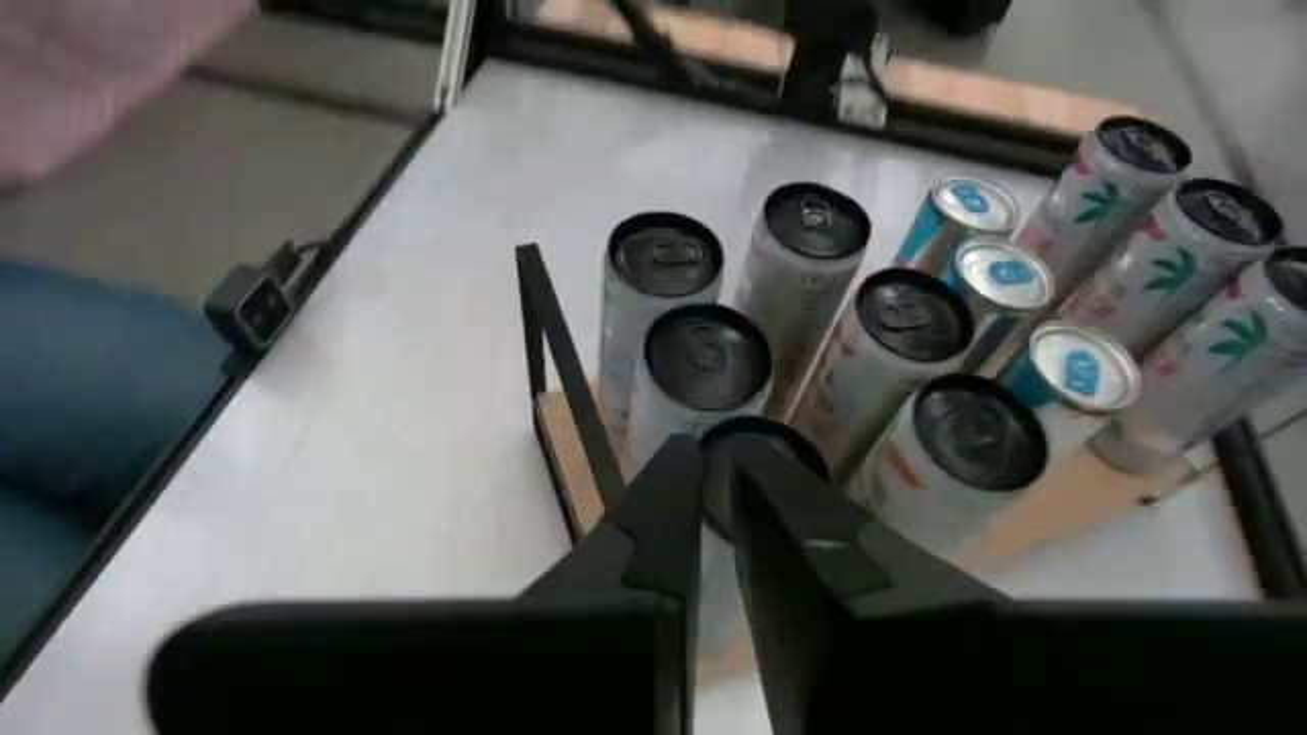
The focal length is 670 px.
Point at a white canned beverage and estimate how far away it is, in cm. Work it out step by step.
Pixel: (1214, 225)
Endpoints: (1139, 228), (1201, 303)
Span in pixels = sqrt((1201 - 1139)^2 + (303 - 228)^2) = 97 px
Actual span ≈ 5.5 cm
Depth = focal length * actual span / span in pixels = 670 * 5.5 / 97 = 38.0 cm
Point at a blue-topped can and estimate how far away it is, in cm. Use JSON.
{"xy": [969, 207], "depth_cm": 38.1}
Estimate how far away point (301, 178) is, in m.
1.736
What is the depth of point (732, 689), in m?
0.385
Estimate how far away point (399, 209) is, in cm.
60.3
